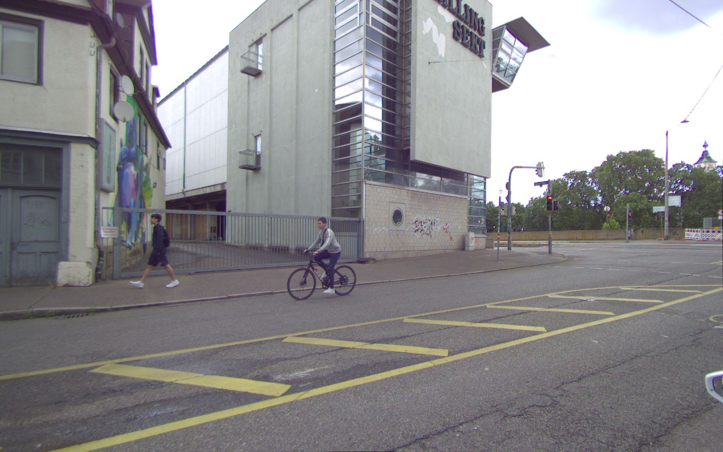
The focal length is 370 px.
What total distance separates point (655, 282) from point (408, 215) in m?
11.8

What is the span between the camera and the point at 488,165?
24259mm

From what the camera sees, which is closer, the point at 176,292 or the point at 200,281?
the point at 176,292

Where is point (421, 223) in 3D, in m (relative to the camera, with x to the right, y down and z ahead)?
(3.21, -0.25, 20.87)

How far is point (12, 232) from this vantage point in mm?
9044

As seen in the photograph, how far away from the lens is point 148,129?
18.9 m

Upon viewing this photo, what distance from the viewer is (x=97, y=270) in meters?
10.2

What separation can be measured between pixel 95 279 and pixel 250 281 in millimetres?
3951

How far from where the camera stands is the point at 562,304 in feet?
23.2

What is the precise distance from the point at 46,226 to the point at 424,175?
54.6 feet

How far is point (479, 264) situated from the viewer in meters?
15.2

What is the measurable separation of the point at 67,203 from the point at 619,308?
1255 cm

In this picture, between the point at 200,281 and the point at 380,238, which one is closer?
the point at 200,281

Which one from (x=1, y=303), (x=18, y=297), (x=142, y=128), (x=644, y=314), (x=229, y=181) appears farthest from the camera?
(x=229, y=181)

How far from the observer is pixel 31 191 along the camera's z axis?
9.18 m

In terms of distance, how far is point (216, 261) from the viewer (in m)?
14.8

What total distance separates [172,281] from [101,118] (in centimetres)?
495

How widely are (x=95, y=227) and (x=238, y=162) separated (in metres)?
16.7

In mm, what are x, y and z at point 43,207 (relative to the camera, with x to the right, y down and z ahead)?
(-8080, -512, 9329)

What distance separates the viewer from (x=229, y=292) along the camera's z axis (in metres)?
8.90

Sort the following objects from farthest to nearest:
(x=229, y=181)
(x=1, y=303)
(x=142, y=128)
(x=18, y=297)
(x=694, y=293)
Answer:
1. (x=229, y=181)
2. (x=142, y=128)
3. (x=694, y=293)
4. (x=18, y=297)
5. (x=1, y=303)

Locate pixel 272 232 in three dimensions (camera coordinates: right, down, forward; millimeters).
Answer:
(-5699, 220, 22941)
